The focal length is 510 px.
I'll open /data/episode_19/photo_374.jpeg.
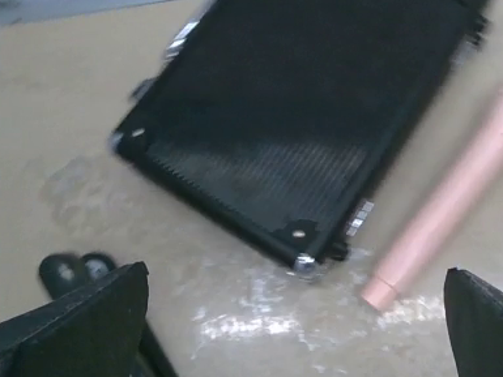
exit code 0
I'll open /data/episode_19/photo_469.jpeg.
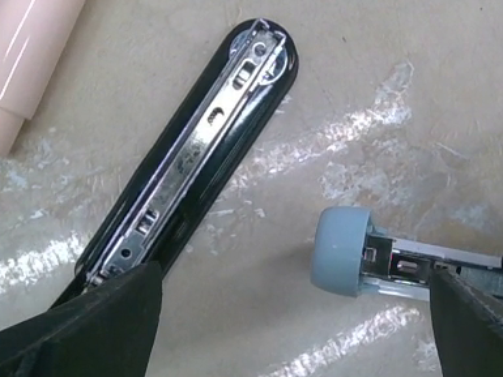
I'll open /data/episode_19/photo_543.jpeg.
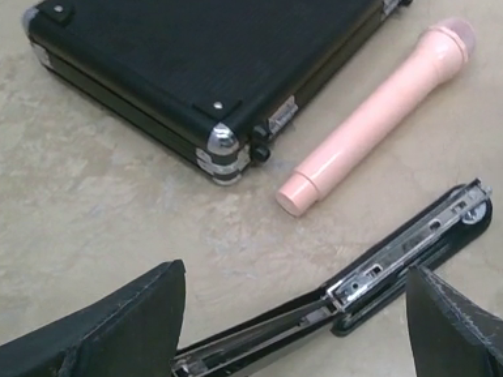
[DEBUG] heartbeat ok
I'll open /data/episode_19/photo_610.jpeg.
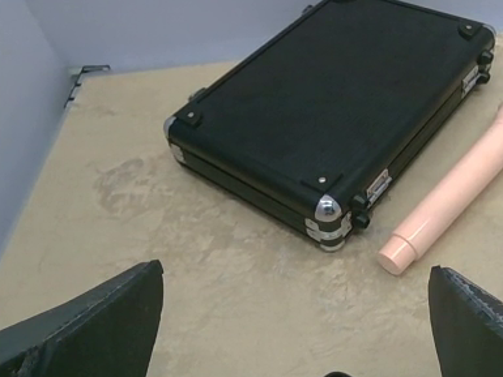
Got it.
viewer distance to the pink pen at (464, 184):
409 millimetres
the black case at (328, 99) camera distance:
470 millimetres
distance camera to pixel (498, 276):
380 millimetres
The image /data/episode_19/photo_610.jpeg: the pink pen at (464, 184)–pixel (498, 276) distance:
80 millimetres
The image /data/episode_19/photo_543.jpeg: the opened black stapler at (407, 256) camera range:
328 millimetres
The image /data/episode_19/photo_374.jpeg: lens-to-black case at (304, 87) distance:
410 millimetres
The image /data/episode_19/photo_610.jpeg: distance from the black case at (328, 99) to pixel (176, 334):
244 millimetres
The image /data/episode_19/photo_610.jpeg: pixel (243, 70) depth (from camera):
527 millimetres
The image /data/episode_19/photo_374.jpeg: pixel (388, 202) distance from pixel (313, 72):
127 millimetres
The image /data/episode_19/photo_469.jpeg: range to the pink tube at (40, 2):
234 millimetres
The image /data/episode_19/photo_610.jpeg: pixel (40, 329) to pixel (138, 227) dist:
406 millimetres
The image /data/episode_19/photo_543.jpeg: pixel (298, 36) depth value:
393 millimetres
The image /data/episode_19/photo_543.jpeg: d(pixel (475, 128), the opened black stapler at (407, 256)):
159 millimetres
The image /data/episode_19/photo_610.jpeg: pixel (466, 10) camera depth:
610 millimetres
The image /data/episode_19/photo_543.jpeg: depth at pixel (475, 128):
417 millimetres
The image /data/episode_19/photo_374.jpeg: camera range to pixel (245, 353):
415 millimetres
